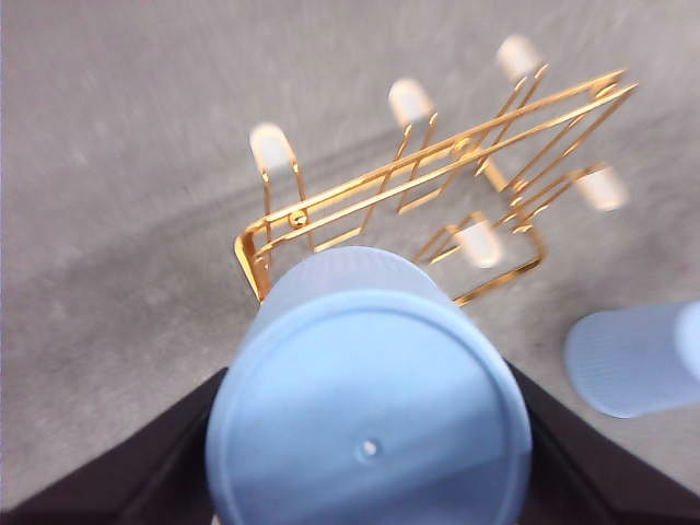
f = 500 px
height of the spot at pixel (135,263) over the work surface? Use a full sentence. Measured up from the work surface, the spot at pixel (135,263) is at 0.0 centimeters.
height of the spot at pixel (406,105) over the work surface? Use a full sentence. The spot at pixel (406,105) is 14.1 centimeters above the work surface.
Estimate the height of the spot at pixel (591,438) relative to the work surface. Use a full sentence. Measured up from the work surface, the spot at pixel (591,438) is at 29.8 centimeters.
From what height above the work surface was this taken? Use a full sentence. The camera is 37.8 centimeters above the work surface.
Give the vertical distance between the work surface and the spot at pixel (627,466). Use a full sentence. Measured up from the work surface, the spot at pixel (627,466) is at 30.4 centimeters.
